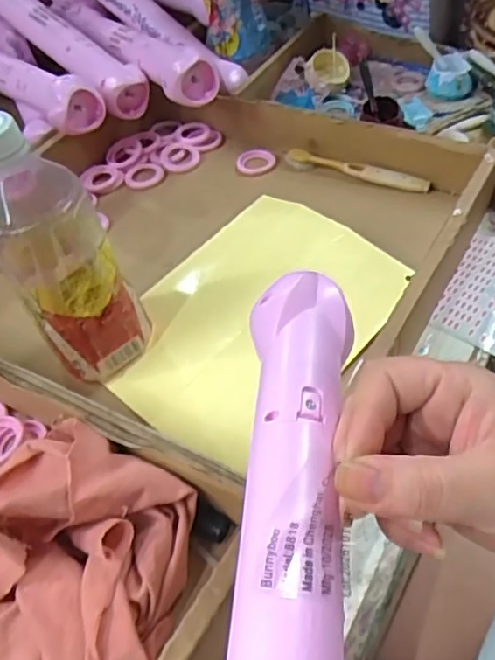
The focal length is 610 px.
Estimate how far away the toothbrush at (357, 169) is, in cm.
56.3
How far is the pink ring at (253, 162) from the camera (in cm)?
58.6
